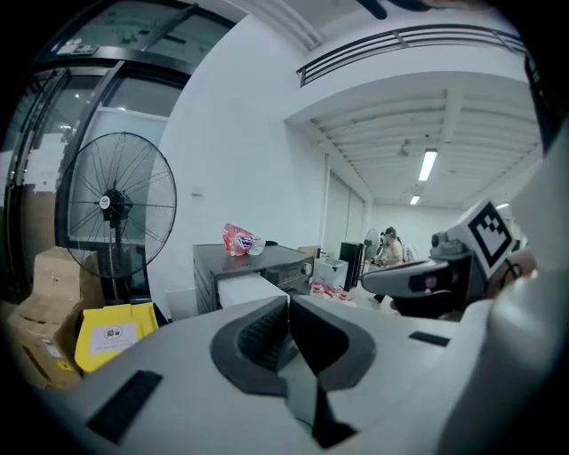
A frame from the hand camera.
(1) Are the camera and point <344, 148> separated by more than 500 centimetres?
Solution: no
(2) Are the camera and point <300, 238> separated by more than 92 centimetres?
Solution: yes
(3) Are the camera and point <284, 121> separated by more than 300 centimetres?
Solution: no
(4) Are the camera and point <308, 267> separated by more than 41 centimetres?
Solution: yes
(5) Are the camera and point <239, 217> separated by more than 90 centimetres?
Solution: yes
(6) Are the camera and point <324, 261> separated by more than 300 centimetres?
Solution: no
